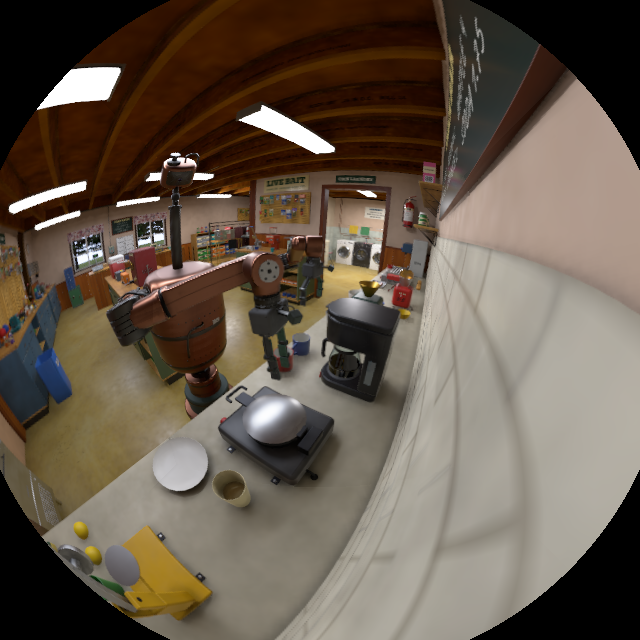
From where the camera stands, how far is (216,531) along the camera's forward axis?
0.934 ft

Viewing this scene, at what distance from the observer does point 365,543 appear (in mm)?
191

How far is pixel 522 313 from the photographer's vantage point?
0.089 m

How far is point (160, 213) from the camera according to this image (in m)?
5.222

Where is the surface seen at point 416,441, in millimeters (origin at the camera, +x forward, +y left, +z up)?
(275, -153, -193)

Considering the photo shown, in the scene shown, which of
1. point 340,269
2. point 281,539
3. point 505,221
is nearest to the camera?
point 505,221

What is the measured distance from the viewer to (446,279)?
516mm

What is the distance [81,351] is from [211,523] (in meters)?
3.904

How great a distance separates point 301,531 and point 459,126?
1.031 m

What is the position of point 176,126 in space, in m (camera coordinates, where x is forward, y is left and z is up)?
(1.067, 1.352, 1.824)

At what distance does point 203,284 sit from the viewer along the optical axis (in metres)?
0.415

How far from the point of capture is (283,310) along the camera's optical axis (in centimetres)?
48.7

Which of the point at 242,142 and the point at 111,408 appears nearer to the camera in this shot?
the point at 111,408

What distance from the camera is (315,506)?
392 millimetres

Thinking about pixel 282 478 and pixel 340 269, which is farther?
pixel 340 269

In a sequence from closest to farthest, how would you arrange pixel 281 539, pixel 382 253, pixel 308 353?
1. pixel 281 539
2. pixel 308 353
3. pixel 382 253

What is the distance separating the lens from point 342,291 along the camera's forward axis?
4642mm

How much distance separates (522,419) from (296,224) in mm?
4191

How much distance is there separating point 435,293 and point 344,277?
16.603 ft

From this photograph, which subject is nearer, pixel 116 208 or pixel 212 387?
pixel 212 387

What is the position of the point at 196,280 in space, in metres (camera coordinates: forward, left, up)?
(0.402, 0.267, 0.086)

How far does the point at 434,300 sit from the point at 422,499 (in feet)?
2.529

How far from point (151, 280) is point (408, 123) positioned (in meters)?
2.403
